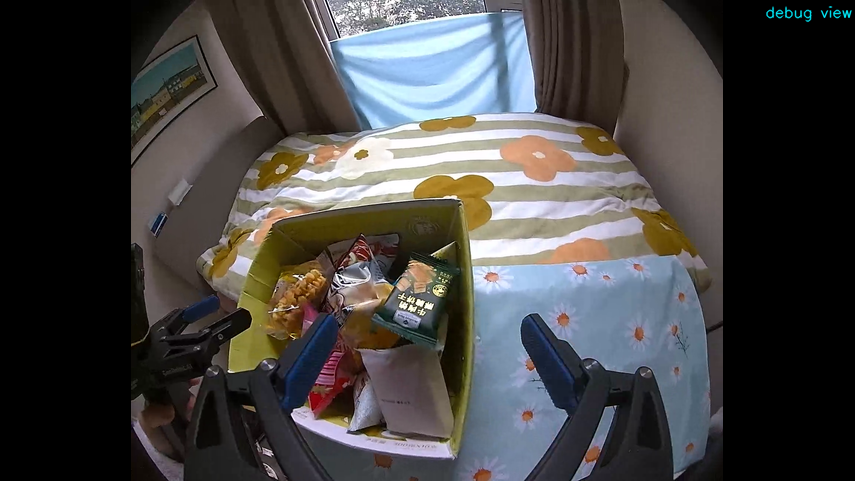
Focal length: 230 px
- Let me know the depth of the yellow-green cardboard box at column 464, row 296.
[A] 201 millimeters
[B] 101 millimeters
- [A] 201 millimeters
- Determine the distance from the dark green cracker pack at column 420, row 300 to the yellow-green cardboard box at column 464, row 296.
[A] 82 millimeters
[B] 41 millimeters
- [B] 41 millimeters
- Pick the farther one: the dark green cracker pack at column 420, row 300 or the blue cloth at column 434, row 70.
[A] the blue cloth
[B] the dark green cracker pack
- [A] the blue cloth
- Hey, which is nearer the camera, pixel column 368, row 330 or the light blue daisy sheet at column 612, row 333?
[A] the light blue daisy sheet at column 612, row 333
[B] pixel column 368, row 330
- [B] pixel column 368, row 330
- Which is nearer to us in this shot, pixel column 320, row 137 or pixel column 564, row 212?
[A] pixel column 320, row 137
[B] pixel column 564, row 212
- [B] pixel column 564, row 212
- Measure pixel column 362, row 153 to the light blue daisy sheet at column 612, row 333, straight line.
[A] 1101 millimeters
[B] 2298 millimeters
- [A] 1101 millimeters
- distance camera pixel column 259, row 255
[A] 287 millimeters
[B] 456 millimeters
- [A] 287 millimeters
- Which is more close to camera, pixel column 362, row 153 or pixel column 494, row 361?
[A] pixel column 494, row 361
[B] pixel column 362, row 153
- [A] pixel column 494, row 361
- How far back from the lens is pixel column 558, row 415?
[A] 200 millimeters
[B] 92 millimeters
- [A] 200 millimeters
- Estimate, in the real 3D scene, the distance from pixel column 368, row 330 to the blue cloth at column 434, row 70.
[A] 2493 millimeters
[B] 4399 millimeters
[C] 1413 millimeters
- [C] 1413 millimeters
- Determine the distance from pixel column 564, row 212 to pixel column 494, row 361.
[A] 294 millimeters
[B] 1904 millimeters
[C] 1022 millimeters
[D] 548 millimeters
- [D] 548 millimeters
